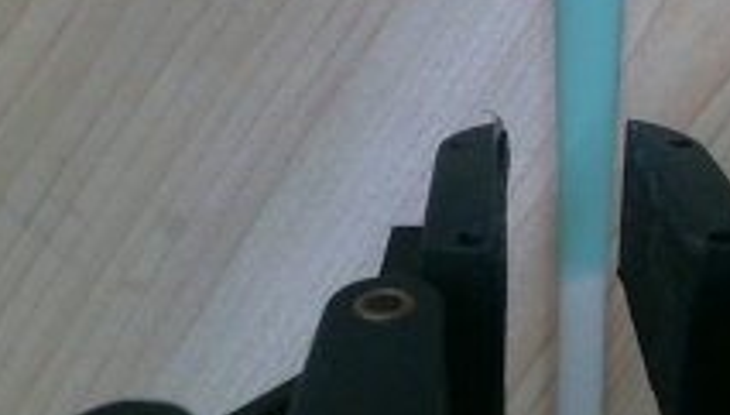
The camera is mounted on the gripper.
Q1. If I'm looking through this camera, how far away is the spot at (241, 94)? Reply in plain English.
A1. From where the picture was taken, the spot at (241, 94) is about 16.9 centimeters away.

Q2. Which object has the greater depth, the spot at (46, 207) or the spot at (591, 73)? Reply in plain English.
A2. Of the spot at (46, 207) and the spot at (591, 73), the camera is farther from the spot at (46, 207).

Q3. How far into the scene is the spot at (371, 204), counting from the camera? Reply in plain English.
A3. The range from the camera to the spot at (371, 204) is 16.1 centimeters.

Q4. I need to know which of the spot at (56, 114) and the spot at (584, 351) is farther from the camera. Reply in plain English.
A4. Comparing the spot at (584, 351) and the spot at (56, 114), the more distant object is the spot at (56, 114).

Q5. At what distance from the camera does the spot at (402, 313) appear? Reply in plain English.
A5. The distance between the lens and the spot at (402, 313) is 7.4 centimeters.

